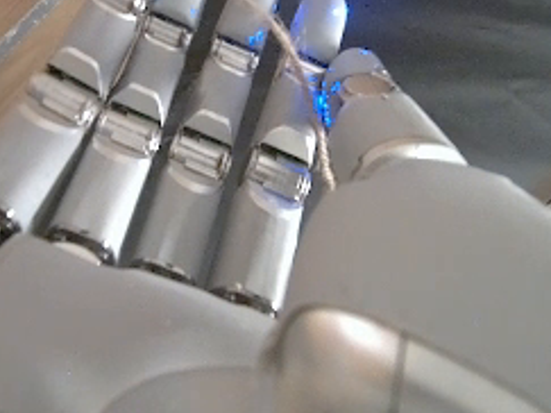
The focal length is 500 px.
How far does the camera sit from pixel (400,26) (cm)? 79.3 centimeters
What depth would a depth sensor at the camera report for pixel (28,41) (cm)? 30.5 centimeters
Looking at this photo, what's the depth of pixel (384,19) (cm)? 78.9 centimeters
Where along the depth axis is pixel (121,139), counting from the camera (cm)? 10.8 centimeters
Say the depth of pixel (536,139). I need it in cm. 81.1 centimeters
